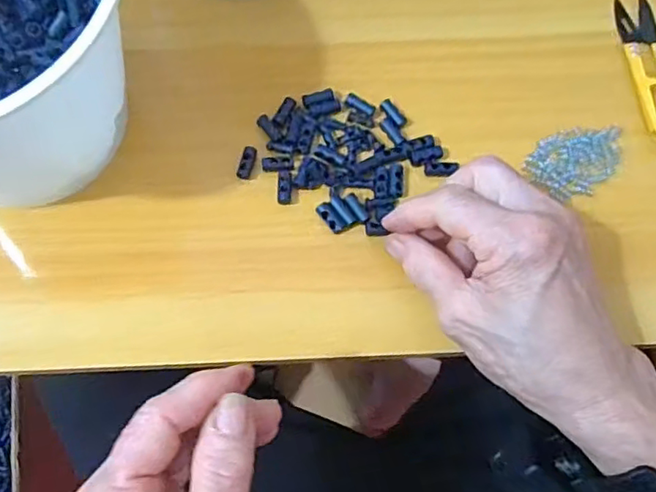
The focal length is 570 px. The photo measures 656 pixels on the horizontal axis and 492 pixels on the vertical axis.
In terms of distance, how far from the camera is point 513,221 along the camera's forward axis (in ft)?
0.84

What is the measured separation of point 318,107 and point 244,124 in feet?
0.15

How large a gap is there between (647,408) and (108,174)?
0.974 ft

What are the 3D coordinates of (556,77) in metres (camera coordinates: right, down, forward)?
(0.138, -0.102, 0.379)

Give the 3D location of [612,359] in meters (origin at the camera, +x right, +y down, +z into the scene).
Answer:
(0.122, 0.051, 0.264)

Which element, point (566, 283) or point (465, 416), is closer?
point (566, 283)

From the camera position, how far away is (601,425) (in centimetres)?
25.5

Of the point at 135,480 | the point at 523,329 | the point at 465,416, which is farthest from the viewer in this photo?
the point at 465,416

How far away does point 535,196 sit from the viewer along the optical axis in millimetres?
275

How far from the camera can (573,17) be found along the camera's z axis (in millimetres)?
399

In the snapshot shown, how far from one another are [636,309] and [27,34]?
1.192 ft

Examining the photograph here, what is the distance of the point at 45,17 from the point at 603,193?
1.077 ft

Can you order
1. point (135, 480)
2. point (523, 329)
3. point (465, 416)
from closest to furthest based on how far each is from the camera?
point (135, 480) < point (523, 329) < point (465, 416)

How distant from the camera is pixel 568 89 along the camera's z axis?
0.38 meters

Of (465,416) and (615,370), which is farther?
(465,416)

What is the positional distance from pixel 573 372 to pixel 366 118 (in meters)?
0.18

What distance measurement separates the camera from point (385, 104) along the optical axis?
352 mm

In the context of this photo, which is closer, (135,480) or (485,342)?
(135,480)

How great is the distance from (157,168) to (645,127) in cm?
28.8

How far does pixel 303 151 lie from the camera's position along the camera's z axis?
0.34 m

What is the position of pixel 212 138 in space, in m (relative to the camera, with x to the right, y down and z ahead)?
(-0.070, -0.064, 0.341)

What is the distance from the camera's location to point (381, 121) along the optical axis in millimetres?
348

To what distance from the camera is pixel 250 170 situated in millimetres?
330
